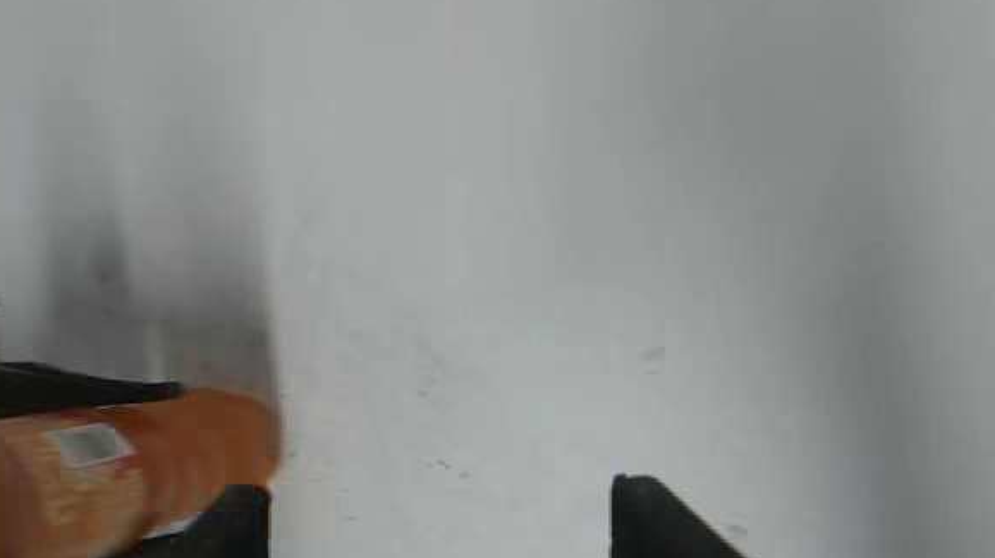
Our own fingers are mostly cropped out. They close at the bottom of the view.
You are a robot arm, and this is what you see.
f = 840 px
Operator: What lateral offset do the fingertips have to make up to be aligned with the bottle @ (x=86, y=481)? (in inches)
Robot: left 4.7
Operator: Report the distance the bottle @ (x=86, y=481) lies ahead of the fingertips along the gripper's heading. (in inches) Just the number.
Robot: 6.0
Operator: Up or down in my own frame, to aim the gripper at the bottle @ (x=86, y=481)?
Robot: down
